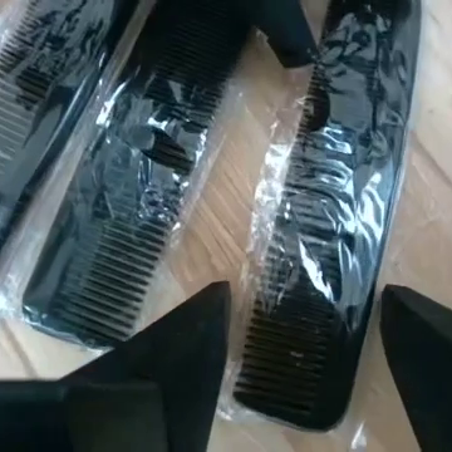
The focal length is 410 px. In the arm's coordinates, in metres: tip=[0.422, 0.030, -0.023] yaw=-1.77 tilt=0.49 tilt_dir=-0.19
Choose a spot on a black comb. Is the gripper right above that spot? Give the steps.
Black comb: pixel (306, 328)
Spot straight below the gripper: (306, 296)
Error right in the image ≈ -0.001 m
Error up in the image ≈ -0.006 m
Image right, in the arm's axes = (cos(yaw), sin(yaw)) = (cos(-1.77), sin(-1.77)) = (-0.198, -0.980)
Image up, in the arm's axes = (-sin(yaw), cos(yaw)) = (0.980, -0.198)
Move = error right * image right + error up * image up = -0.001 * (-0.198, -0.980) + (-0.006) * (0.980, -0.198) = (-0.006, 0.002) m
Goal = tip + move = (0.422, 0.030) + (-0.006, 0.002) = (0.416, 0.032) m
Length of the move = sqrt((-0.006)^2 + 0.002^2) = 0.006 m
Lined up (within 0.02 m)? 0.006 < 0.02, so yes
